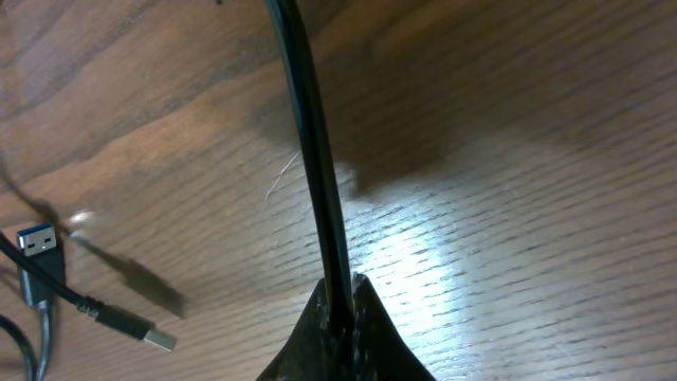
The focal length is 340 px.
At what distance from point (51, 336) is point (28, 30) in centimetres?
15.4

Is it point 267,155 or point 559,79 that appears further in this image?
point 267,155

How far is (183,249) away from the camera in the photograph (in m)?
0.145

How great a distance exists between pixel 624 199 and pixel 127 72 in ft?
0.561

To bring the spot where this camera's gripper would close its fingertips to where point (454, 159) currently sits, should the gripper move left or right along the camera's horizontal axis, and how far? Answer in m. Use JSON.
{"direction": "right", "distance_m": 0.039}

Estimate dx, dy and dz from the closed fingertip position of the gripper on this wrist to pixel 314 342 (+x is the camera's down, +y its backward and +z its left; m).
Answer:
(-0.007, 0.033, 0.004)

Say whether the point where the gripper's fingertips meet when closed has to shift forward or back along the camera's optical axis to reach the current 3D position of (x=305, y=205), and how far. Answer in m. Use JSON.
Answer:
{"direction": "forward", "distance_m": 0.032}

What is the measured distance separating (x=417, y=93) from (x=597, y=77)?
0.050 meters

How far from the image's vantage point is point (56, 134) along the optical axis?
137mm

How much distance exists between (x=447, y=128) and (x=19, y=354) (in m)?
0.258

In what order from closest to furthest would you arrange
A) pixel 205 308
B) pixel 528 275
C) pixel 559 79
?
pixel 559 79, pixel 528 275, pixel 205 308

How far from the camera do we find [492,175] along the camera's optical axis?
11.1 centimetres

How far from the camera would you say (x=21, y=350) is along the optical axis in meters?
0.189

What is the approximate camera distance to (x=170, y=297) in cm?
15.7

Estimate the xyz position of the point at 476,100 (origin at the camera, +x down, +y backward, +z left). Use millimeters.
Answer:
(-27, -104, -43)

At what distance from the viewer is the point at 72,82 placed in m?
0.127

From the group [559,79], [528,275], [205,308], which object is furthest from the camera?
[205,308]

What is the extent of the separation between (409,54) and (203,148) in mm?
79

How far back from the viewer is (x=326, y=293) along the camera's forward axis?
3.24 inches

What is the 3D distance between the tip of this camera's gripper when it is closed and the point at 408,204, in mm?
46

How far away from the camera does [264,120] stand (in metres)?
0.118

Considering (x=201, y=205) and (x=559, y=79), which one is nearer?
(x=559, y=79)

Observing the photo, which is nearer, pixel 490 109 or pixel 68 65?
pixel 490 109

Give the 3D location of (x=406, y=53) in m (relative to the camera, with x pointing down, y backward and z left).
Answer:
(-0.041, -0.103, -0.021)

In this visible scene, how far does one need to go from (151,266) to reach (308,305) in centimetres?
10.6

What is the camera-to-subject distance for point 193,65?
0.382 feet

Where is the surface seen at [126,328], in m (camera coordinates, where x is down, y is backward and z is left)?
(0.066, -0.161, 0.099)
